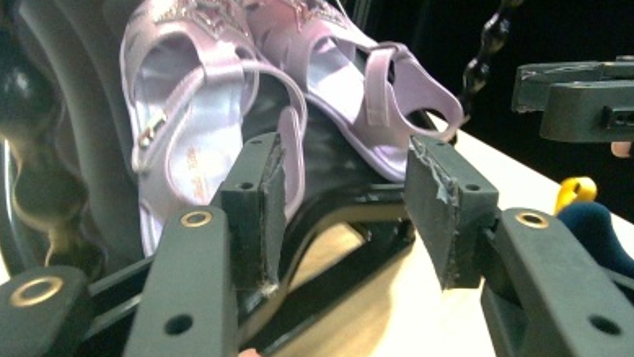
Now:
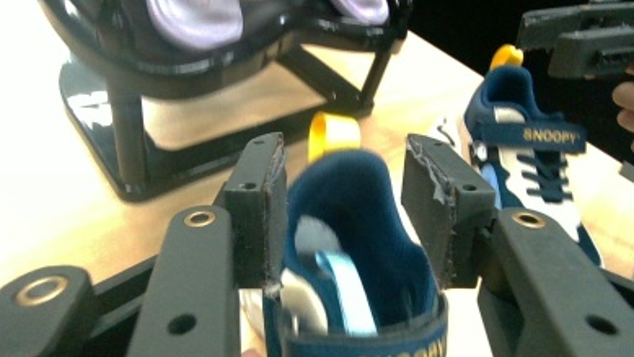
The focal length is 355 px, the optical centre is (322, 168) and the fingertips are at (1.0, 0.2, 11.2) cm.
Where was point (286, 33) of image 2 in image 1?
[321, 218]
